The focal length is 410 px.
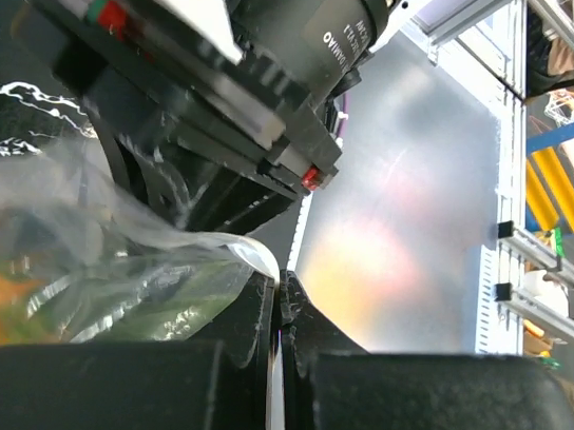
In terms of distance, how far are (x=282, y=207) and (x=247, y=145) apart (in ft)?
0.208

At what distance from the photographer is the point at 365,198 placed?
0.548m

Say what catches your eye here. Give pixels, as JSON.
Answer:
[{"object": "bag", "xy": [123, 273]}]

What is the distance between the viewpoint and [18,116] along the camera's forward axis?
0.340 meters

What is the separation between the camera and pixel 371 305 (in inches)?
20.14

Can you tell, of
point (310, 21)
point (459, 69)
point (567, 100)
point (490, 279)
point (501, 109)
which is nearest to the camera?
point (310, 21)

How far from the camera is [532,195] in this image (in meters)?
2.292

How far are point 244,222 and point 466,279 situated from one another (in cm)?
55.4

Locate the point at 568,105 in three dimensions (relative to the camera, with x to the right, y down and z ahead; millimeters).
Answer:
(2286, -887, 3350)

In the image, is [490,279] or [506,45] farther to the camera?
[506,45]

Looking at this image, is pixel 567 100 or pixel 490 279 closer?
pixel 490 279

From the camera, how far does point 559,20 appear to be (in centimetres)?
107.1

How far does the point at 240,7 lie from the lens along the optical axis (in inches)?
4.48

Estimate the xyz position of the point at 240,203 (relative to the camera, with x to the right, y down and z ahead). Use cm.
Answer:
(-1.9, -0.4, 16.4)

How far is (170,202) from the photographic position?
0.134 metres

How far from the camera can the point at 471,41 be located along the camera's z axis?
80.7 centimetres

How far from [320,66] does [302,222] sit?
0.357 metres

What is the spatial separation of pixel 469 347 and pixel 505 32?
2.298ft
